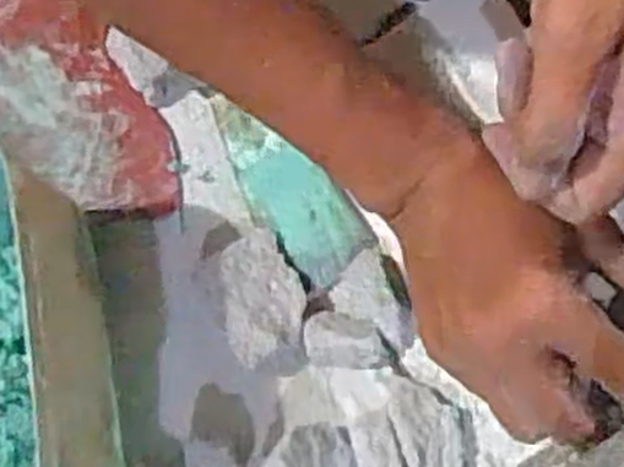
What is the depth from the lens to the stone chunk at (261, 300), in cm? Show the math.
Opposite edges: (253, 227), (274, 372)
True size across the line of sight: about 6.6 cm
Size in the image = sqrt((274 - 253)^2 + (372 - 227)^2) = 147 px
Focal length: about 970 px
Distance from the camera = focal length * true size / size in the image = 970 * 6.6 / 147 = 43.6 cm
